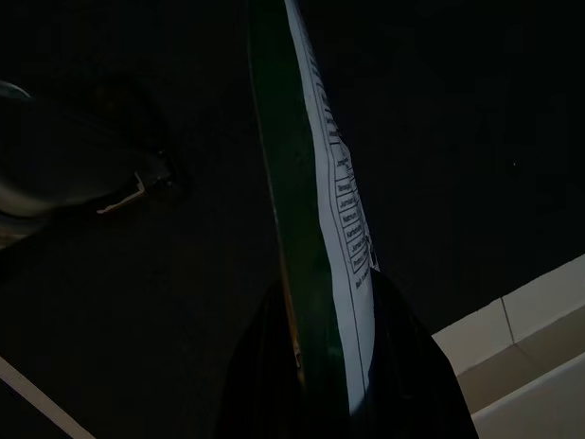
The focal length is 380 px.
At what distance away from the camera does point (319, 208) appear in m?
0.07

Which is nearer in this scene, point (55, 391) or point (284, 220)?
point (284, 220)

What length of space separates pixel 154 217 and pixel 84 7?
0.877ft

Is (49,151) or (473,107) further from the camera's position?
(473,107)

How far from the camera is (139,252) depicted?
0.53 m

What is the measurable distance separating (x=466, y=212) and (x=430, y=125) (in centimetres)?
15.0

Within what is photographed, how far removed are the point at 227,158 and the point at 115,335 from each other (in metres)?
0.30

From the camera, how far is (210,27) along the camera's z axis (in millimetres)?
483

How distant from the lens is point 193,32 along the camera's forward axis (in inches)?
18.90

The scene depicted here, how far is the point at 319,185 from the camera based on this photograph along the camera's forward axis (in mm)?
68

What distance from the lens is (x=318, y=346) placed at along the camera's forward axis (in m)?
0.06

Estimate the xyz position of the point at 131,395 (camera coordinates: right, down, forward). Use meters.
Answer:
(-0.243, 0.265, 0.578)

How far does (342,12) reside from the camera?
1.625 ft

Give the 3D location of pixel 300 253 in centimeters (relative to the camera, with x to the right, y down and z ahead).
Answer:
(0.1, 0.6, 6.6)

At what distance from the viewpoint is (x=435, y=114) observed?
1.797 feet

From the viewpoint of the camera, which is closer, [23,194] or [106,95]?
[23,194]

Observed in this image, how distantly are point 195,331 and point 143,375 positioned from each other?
0.337 feet

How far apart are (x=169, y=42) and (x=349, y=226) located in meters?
0.49

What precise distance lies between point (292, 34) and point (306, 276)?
1.80 inches

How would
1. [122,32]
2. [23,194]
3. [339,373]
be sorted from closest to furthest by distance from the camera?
[339,373], [23,194], [122,32]

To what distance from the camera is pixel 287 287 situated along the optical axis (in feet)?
0.22

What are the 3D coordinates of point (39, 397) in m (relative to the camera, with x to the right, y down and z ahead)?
(-0.362, 0.255, 0.548)

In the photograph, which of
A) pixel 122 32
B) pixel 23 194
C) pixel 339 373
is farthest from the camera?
pixel 122 32
